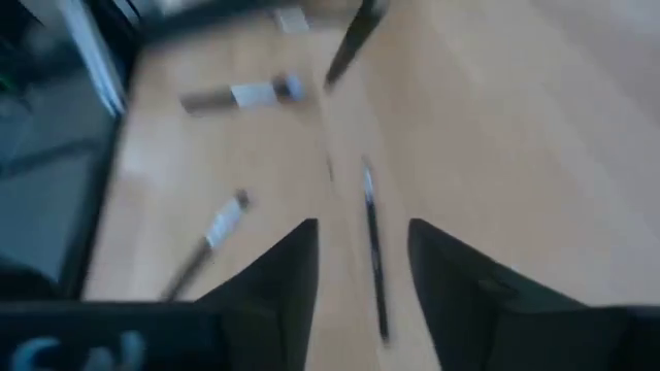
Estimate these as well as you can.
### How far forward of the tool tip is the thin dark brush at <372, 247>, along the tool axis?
~120 millimeters

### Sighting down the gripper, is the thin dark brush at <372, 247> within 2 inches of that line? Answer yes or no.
no

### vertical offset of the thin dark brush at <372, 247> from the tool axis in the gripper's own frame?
down by 74 millimeters

